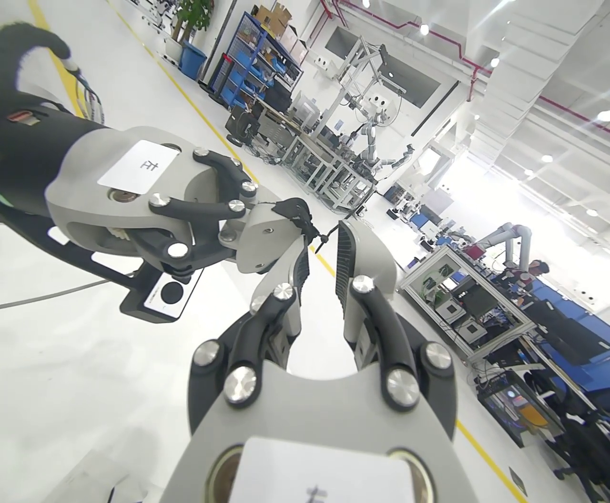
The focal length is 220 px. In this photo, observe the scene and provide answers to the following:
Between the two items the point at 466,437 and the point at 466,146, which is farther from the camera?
the point at 466,146

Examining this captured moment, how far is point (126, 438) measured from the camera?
0.769 ft

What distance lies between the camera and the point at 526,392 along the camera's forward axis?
218.7 centimetres

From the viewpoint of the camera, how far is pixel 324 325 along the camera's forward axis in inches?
64.53

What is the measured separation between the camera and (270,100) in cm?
412.2

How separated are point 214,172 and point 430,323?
11.307ft

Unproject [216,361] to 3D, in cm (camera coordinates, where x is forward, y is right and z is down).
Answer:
(6.3, -3.2, 3.8)

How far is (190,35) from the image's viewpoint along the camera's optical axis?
4113 mm

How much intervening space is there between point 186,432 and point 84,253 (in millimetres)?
265

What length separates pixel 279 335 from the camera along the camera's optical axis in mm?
75

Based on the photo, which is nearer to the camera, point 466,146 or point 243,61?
point 243,61

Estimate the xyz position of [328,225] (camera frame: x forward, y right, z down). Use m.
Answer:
(3.343, 0.071, -0.157)

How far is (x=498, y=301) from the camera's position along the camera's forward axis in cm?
265.4

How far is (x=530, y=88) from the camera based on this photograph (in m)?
3.386

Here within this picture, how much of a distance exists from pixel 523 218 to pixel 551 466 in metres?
4.861

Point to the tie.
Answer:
(324, 238)

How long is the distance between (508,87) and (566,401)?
4613mm

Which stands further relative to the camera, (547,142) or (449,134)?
(449,134)
